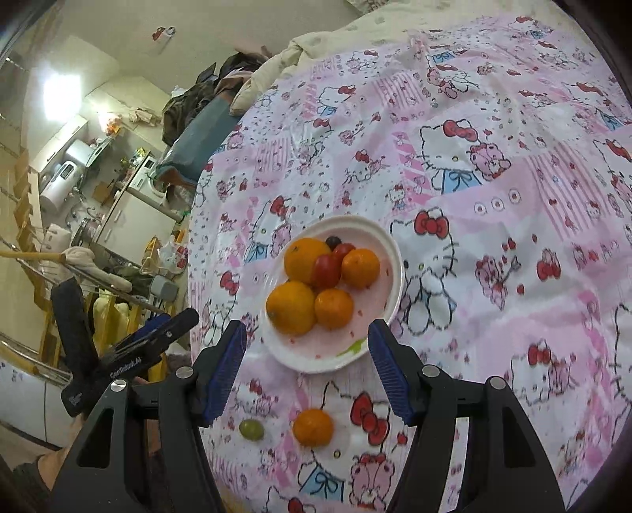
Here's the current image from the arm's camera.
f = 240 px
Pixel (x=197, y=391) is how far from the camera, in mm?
68
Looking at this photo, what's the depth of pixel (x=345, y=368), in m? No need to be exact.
0.24
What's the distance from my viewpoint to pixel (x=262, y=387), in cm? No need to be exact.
29
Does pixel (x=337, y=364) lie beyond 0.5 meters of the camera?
no
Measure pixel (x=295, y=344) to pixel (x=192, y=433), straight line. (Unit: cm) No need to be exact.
24
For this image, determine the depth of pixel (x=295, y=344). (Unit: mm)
286
